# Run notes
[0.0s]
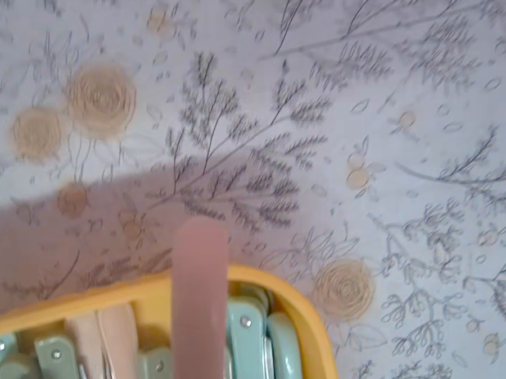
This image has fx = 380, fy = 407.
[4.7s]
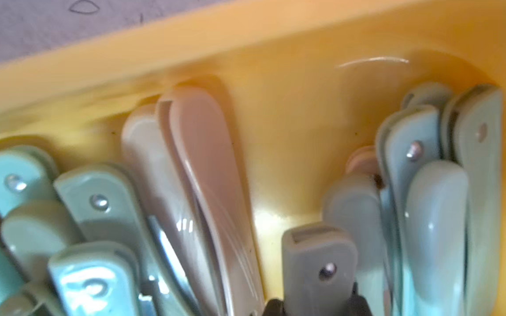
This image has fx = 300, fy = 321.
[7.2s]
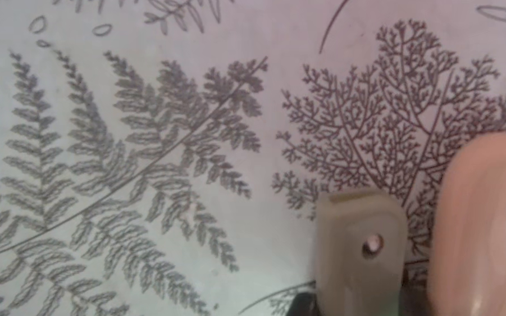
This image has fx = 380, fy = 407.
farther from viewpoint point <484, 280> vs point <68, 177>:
point <68, 177>
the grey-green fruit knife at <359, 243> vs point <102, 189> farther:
point <102, 189>
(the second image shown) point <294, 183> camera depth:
0.121m
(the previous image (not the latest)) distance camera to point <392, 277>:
0.102m
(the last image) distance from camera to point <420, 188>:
0.088m
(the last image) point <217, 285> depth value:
0.115m
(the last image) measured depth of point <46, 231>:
0.127m
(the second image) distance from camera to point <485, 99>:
0.084m
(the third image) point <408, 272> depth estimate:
0.096m
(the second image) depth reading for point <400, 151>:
0.089m
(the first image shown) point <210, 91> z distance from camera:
0.223m
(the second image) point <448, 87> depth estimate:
0.095m
